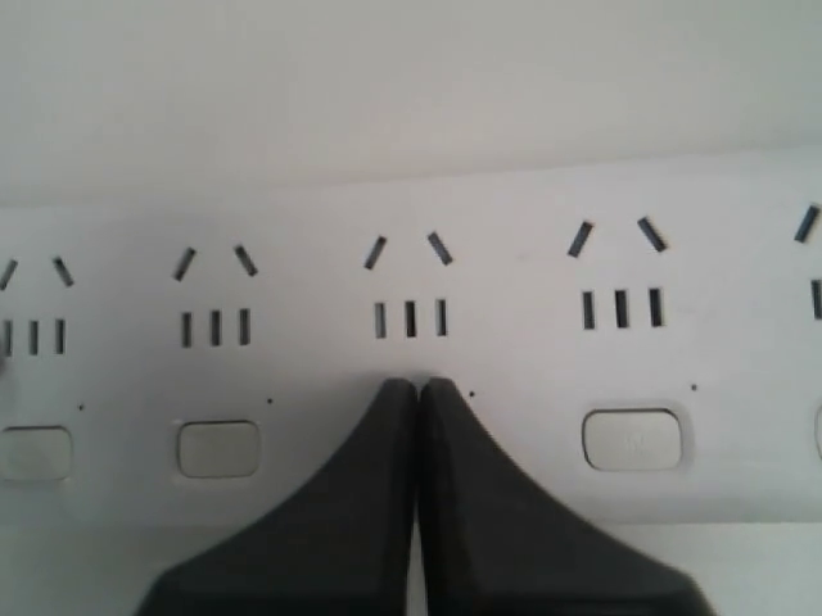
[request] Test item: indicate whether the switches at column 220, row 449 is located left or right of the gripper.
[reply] Left
